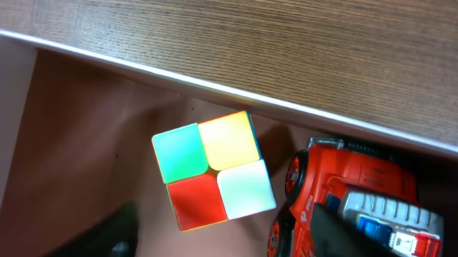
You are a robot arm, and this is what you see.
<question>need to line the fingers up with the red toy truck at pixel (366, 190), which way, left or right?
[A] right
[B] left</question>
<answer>A</answer>
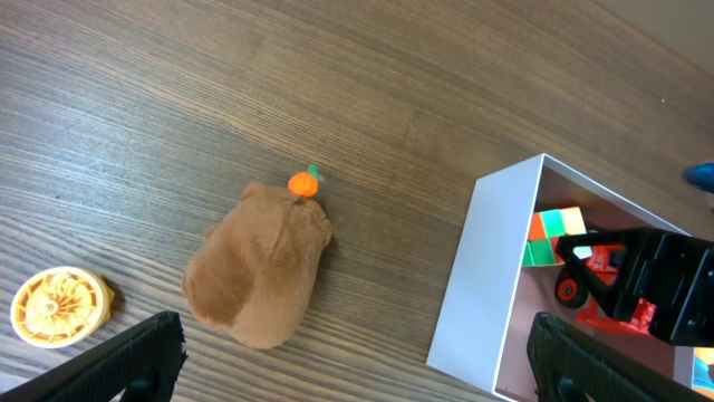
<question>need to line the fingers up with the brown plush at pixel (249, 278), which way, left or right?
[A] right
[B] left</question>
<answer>B</answer>
